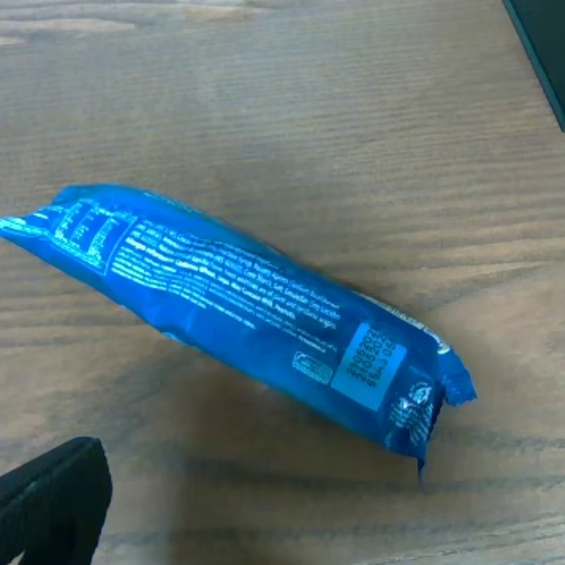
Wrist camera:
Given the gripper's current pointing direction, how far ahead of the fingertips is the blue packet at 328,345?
70 mm.
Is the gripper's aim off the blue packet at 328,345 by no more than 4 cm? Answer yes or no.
yes
